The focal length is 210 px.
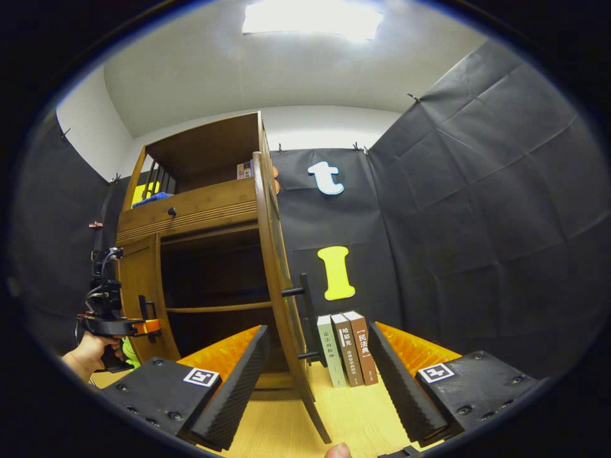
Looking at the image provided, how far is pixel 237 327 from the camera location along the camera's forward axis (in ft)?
2.326

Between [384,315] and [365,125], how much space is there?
2448 mm

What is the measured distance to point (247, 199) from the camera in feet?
1.794

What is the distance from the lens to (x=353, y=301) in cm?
104.3

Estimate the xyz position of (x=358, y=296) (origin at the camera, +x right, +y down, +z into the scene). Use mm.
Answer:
(291, 425, 1054)

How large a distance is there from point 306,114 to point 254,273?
7.958 ft

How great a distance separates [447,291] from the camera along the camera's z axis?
2.475 feet

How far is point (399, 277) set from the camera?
1079mm

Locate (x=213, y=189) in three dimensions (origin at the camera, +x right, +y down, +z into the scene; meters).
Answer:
(-0.280, -0.138, 0.565)

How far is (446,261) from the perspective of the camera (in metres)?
0.781

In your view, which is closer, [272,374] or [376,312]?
[272,374]

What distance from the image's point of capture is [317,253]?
3.698 ft

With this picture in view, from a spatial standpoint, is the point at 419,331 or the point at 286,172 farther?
the point at 286,172

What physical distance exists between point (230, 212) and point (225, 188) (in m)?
0.096

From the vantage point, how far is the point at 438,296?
804 millimetres

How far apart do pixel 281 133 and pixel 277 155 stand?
86.2 cm

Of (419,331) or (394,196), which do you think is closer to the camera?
(419,331)

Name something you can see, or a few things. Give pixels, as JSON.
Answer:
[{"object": "wooden table", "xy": [351, 413]}]
